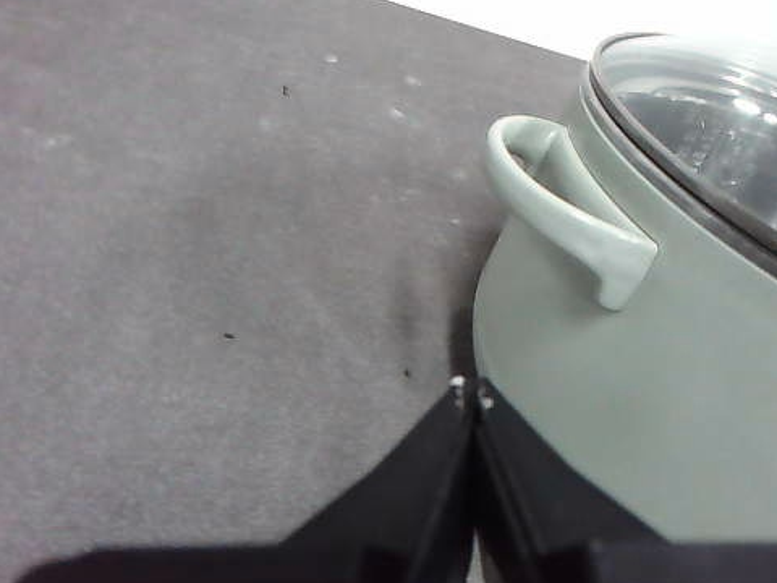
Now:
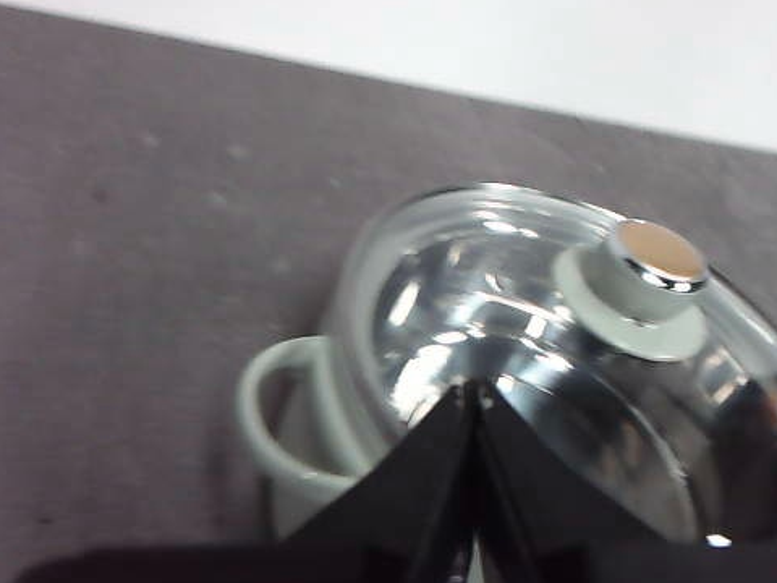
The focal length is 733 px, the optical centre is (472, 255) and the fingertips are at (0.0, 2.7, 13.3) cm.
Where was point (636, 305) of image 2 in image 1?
out of view
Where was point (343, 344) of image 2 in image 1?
[599, 128]
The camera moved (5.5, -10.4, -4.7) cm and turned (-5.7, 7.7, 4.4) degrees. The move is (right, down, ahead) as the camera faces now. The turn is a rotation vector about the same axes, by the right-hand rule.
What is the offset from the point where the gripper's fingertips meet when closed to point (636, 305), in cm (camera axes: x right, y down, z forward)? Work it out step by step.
Same point in image 1: out of view, so can't triangulate
Depth ≈ 29.1 cm
Right of the camera = (x - centre x) × depth / focal length = (636 - 472) × 29.1 / 733 = 6.5 cm
Down from the camera = (y - centre y) × depth / focal length = (305 - 255) × 29.1 / 733 = 2.0 cm
Offset = (right, down, depth) - fingertips = (6.5, 2.0, 29.1) - (0.0, 2.7, 13.3) = (6.5, -0.7, 15.8) cm
Between the fingers? no
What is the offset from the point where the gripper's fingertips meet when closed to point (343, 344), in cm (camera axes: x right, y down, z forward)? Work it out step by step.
Same point in image 1: (599, 128)
Lens distortion: small
With the camera's turn undone = (599, 128) rotated by (5.7, -7.7, -4.4) degrees = (488, 48)
Shift in y = 48 - 344 = -296 px
Pixels from centre = 48 - 255 = -207 px
Depth = (focal length × move down - pixels from centre × move ahead) / shift = (733 × (-10.4) - (-207) × (-4.7)) / (-296) = (-7623.2 - 972.9) / (-296) = -8596.1 / (-296) = 29.0 cm
Right of the camera = (x - centre x) × depth / focal length = (343 - 472) × 29.0 / 733 = -5.1 cm
Down from the camera = (y - centre y) × depth / focal length = (344 - 255) × 29.0 / 733 = 3.5 cm
Offset = (right, down, depth) - fingertips = (-5.1, 3.5, 29.0) - (0.0, 2.7, 13.3) = (-5.1, 0.8, 15.7) cm
Between the fingers? no
